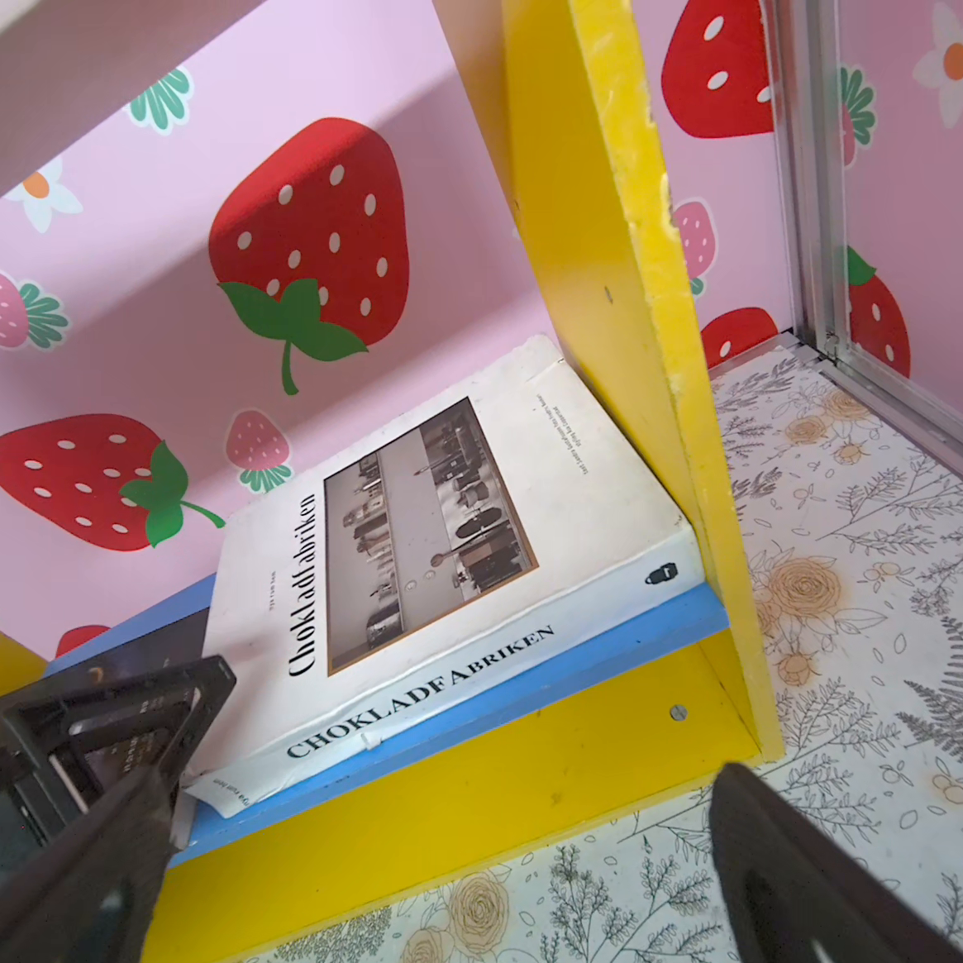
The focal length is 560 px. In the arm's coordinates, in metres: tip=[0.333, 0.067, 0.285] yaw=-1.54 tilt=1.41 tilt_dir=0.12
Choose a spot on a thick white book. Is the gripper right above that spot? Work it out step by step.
Thick white book: at (478, 539)
Where the gripper would land: below the image
Error right in the image ≈ -0.019 m
Error up in the image ≈ 0.155 m
Image right, in the arm's axes = (cos(yaw), sin(yaw)) = (cos(-1.54), sin(-1.54)) = (0.031, -1.000)
Image up, in the arm's axes = (-sin(yaw), cos(yaw)) = (1.000, 0.031)
Move = error right · image right + error up · image up = -0.019 · (0.031, -1.000) + 0.155 · (1.000, 0.031) = (0.154, 0.024) m
Goal = tip + move = (0.333, 0.067) + (0.154, 0.024) = (0.487, 0.091) m
Length of the move = √(0.154² + 0.024²) = 0.156 m
Lined up (within 0.02 m)? 0.156 ≥ 0.02, so no
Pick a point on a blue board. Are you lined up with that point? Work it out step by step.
Blue board: at (688, 617)
Where the gripper would land: below the image
Error right in the image ≈ 0.056 m
Error up in the image ≈ 0.109 m
Image right, in the arm's axes = (cos(yaw), sin(yaw)) = (cos(-1.54), sin(-1.54)) = (0.031, -1.000)
Image up, in the arm's axes = (-sin(yaw), cos(yaw)) = (1.000, 0.031)
Move = error right · image right + error up · image up = 0.056 · (0.031, -1.000) + 0.109 · (1.000, 0.031) = (0.111, -0.053) m
Goal = tip + move = (0.333, 0.067) + (0.111, -0.053) = (0.444, 0.014) m
Length of the move = √(0.111² + (-0.053)²) = 0.123 m
Lined up (within 0.02 m)? 0.123 ≥ 0.02, so no
